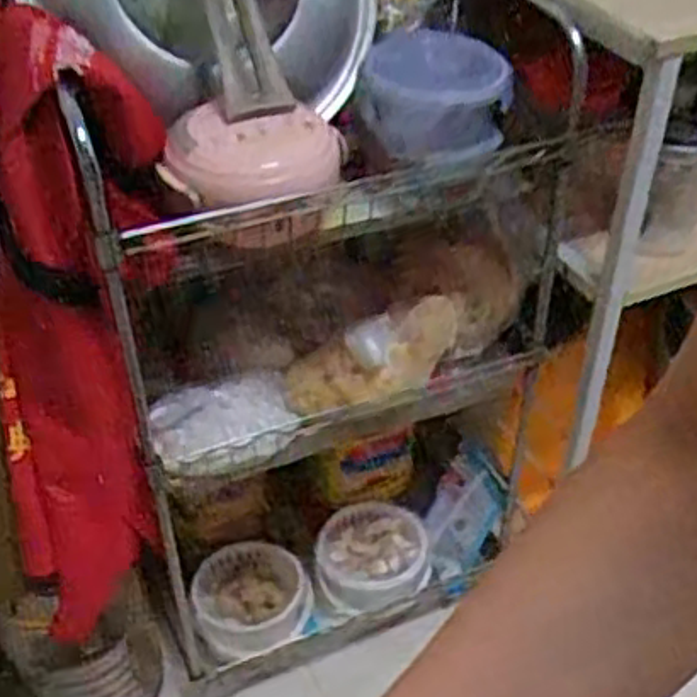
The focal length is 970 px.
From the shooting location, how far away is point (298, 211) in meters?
0.817

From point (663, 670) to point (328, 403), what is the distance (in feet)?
2.193

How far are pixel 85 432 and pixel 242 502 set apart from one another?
0.365 metres

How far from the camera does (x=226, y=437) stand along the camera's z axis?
3.249 feet

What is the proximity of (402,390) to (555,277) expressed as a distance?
0.650 feet

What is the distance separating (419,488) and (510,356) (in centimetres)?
36.5

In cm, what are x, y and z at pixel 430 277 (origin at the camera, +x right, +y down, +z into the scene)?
(8.9, -7.5, 105.0)

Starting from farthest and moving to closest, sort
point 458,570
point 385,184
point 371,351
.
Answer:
point 458,570 → point 371,351 → point 385,184

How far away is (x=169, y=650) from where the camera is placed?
3.706 feet

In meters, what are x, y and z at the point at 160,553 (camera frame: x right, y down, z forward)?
(-0.199, 0.218, 1.028)

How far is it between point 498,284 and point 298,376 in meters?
0.254

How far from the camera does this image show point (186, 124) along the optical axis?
822 millimetres

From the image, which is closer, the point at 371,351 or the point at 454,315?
the point at 371,351

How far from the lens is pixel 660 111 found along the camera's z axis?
85.6cm

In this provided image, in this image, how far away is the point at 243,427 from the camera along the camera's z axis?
3.261 feet

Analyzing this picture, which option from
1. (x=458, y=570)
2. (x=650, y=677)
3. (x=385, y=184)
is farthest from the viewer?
(x=458, y=570)

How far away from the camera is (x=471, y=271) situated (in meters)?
1.065

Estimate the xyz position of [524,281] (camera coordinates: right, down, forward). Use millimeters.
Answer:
(200, -76, 1108)

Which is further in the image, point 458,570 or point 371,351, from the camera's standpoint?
point 458,570

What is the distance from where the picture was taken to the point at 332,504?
1.306 meters

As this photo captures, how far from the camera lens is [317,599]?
1.251 m

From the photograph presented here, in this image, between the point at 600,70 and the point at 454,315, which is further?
the point at 454,315

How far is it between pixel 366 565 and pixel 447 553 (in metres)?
0.111
